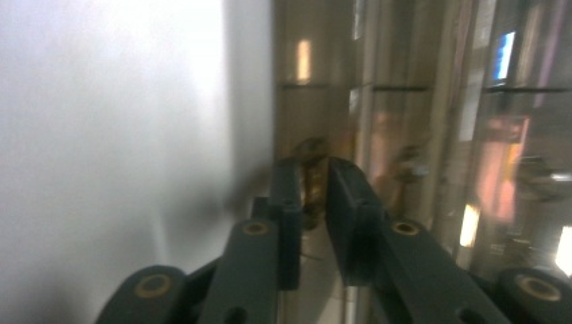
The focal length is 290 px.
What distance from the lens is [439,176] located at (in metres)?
0.094

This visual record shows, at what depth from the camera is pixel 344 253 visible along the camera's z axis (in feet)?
0.247

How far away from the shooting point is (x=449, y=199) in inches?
3.73

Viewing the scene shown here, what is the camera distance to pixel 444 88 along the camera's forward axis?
8.5 centimetres

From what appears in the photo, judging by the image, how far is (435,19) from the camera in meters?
0.084

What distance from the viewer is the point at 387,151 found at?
0.314 feet

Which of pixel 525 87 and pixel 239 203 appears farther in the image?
pixel 239 203

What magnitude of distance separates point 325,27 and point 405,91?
0.031 m

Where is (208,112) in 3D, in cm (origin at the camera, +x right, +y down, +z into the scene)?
(-2.3, -1.5, 8.7)

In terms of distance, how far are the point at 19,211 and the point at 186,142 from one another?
39mm

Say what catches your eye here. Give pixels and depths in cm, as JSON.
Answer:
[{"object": "small drawer knob", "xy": [310, 177], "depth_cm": 9.5}]

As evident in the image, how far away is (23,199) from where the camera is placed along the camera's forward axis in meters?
0.050

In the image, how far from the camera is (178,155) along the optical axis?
7.9 cm

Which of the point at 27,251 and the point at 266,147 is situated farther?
the point at 266,147

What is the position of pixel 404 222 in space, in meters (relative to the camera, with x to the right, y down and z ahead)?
(0.029, 0.015, 0.071)

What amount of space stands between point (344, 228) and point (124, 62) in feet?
0.212

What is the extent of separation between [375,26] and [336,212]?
0.187 ft
